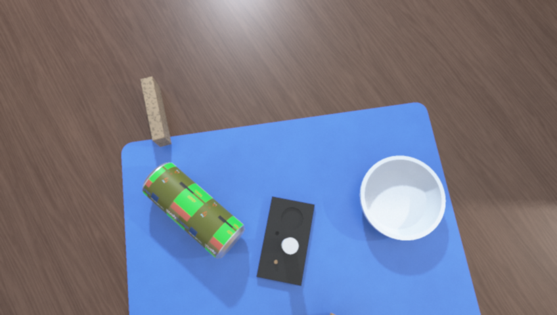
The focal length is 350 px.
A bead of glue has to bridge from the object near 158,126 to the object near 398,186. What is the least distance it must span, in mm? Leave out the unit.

265

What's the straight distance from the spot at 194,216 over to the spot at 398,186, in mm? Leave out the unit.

272

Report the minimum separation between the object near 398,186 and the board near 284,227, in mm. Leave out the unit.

59

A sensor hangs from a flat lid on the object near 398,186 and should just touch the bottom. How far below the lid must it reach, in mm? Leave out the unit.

24

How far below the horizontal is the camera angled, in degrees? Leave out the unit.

77

